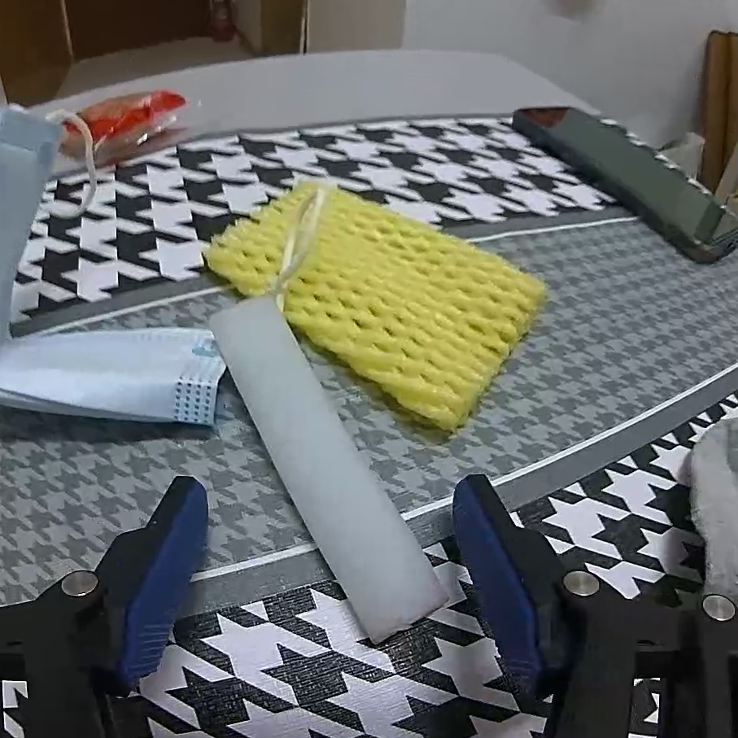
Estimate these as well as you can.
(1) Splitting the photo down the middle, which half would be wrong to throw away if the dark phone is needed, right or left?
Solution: right
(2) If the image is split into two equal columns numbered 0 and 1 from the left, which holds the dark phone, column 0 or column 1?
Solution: column 1
